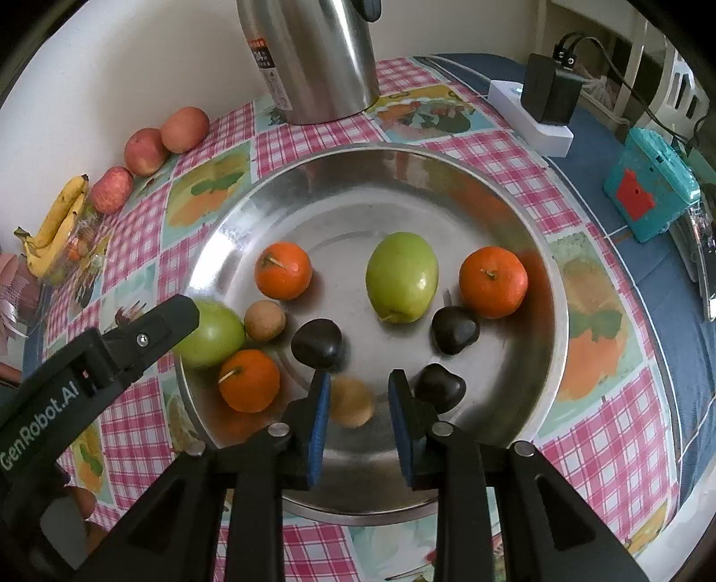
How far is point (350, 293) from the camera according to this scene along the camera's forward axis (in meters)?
0.173

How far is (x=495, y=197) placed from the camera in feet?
0.475

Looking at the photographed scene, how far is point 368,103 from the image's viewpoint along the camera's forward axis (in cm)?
24.3

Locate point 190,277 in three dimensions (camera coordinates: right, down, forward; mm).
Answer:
(-113, -21, 162)

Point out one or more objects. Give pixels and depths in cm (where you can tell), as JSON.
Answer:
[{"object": "black adapter", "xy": [539, 105], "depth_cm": 15.4}, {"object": "steel plate", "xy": [448, 164], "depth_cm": 15.8}, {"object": "teal box", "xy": [649, 193]}, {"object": "big green fruit", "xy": [210, 334], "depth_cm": 13.4}, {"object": "steel jug", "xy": [313, 54]}, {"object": "small brown fruit", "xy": [265, 320], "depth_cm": 15.3}]

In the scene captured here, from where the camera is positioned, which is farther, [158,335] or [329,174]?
[329,174]

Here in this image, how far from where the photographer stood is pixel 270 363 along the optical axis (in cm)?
14.9

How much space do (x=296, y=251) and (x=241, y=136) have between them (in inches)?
9.23

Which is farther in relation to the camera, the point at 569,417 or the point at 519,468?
the point at 569,417

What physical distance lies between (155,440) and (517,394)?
0.848ft

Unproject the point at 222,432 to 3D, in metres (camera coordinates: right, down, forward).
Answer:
(-0.076, 0.070, 0.130)

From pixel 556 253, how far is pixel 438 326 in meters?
0.112

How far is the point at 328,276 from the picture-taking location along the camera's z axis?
0.180m

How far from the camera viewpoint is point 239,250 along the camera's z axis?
185 mm

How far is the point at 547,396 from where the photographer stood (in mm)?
101

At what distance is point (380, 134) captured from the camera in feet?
0.723

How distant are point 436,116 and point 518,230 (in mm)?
171

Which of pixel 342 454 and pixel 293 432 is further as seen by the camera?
pixel 342 454
